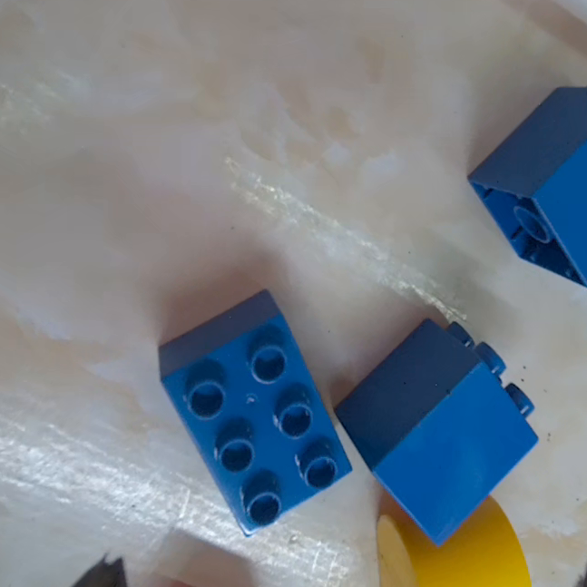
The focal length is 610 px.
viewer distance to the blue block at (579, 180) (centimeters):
15.0
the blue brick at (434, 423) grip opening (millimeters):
42
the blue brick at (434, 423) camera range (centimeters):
15.2
